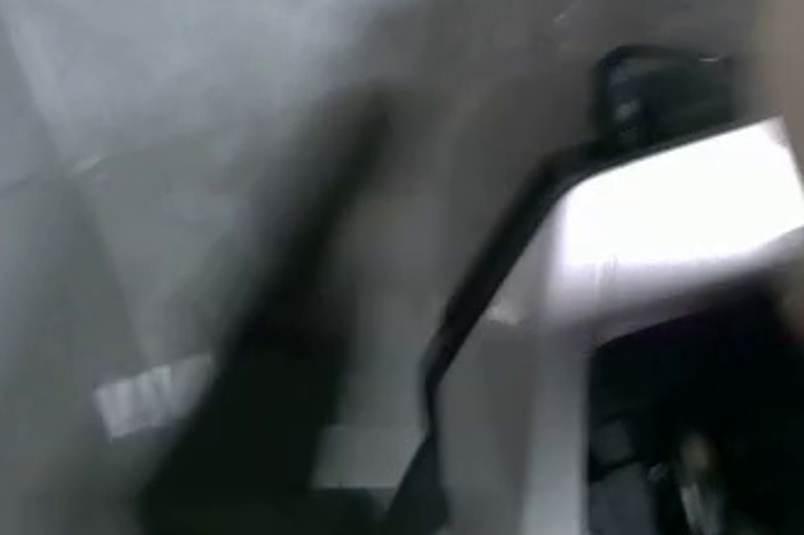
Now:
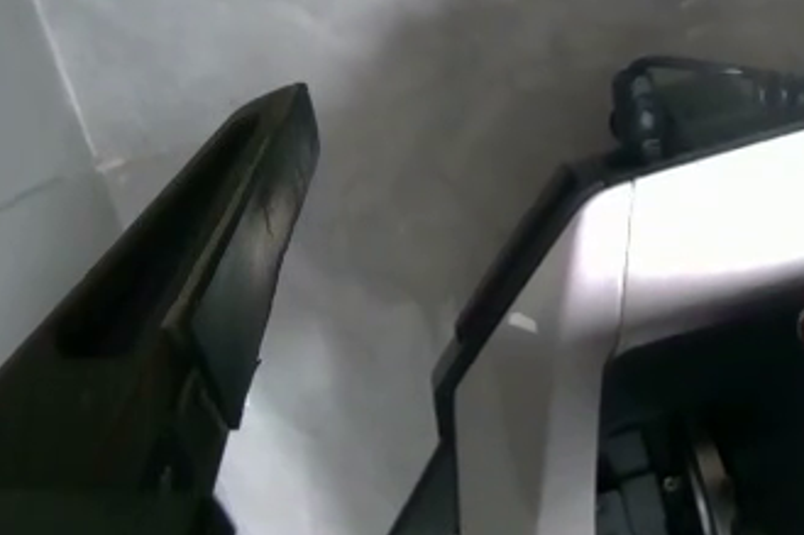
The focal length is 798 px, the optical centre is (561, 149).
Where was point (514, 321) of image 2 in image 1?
[494, 315]
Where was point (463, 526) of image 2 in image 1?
[452, 519]
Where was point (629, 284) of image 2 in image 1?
[609, 275]
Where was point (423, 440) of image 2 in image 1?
[410, 432]
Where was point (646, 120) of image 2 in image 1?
[623, 111]
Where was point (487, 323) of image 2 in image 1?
[468, 317]
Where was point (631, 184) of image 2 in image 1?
[611, 175]
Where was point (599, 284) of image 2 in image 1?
[579, 276]
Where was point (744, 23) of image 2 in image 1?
[722, 10]
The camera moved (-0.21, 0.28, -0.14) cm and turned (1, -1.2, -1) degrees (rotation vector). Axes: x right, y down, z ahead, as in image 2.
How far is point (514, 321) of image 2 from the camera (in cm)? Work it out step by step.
Match in image 1: (494, 315)
Lens distortion: small
With the camera's turn undone = (494, 315) rotated by (-1, 1.2, 1) degrees = (508, 328)
Shift in y = 328 - 321 = 7 px, too small to triangulate
Estimated depth: about 44.5 cm
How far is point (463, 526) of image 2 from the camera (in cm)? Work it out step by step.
Match in image 1: (452, 519)
Lens distortion: small
With the camera's turn undone = (452, 519) rotated by (-1, 1.2, 1) degrees = (462, 533)
Shift in y = 533 - 526 = 7 px, too small to triangulate
Estimated depth: about 48.1 cm
